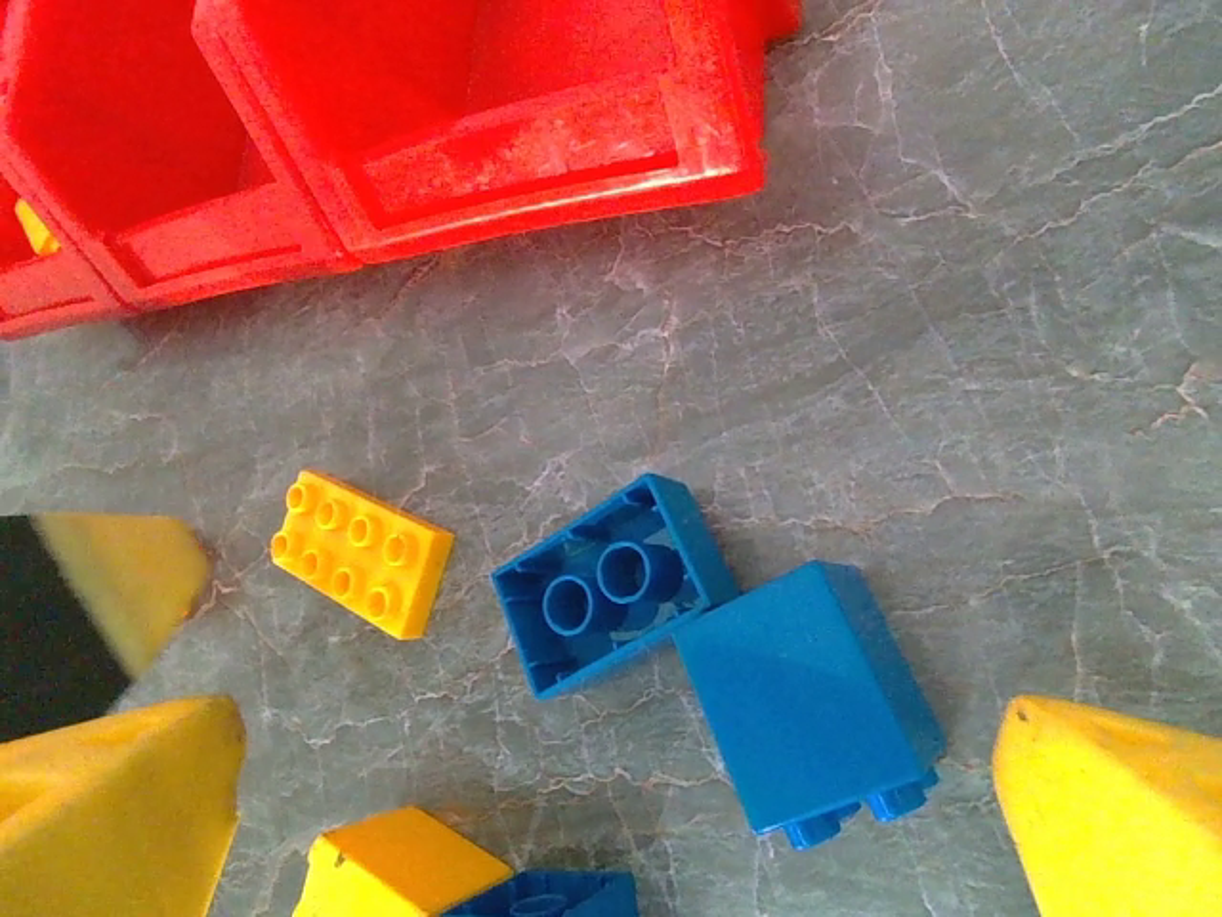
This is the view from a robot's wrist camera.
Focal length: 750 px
If a tracker's offset is estimated x minus true x (rightward positive), and it put the estimate on the yellow lego at 375,558 when the truth was the blue lego at 625,574, is the offset negative or positive?
Answer:
Negative.
If the blue lego at 625,574 slid into the yellow lego at 375,558, which way would the yellow lego at 375,558 get knocked from the camera's view, left or right?
Answer:
Left.
